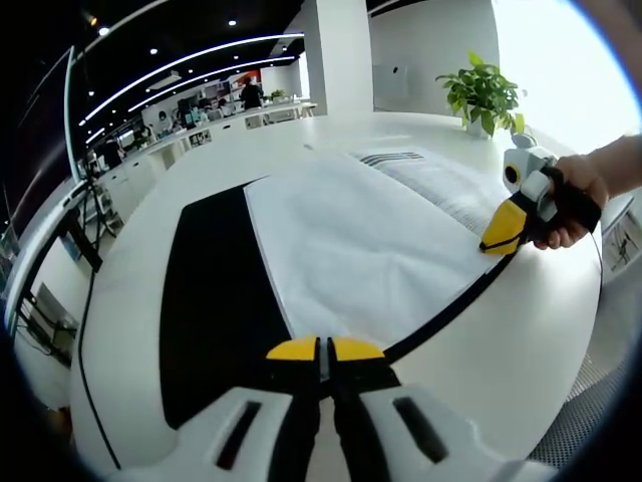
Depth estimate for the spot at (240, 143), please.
24.5 inches
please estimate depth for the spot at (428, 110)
89.1 inches
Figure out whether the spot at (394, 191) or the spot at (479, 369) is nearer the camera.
the spot at (479, 369)
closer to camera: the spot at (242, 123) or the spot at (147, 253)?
the spot at (147, 253)
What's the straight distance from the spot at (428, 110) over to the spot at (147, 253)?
126.8 inches
